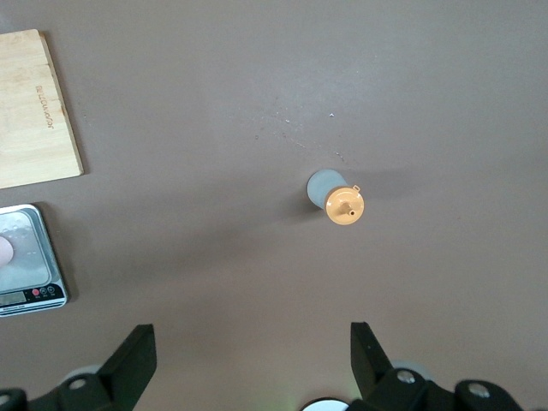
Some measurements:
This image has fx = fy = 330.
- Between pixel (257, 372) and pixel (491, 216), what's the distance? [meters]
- ~0.564 meters
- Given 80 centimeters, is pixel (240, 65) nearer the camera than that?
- yep
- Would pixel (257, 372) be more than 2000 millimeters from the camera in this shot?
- nope
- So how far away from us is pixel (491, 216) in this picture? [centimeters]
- 63.2 centimeters, roughly.
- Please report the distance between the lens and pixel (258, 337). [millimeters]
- It's 677 millimeters away.
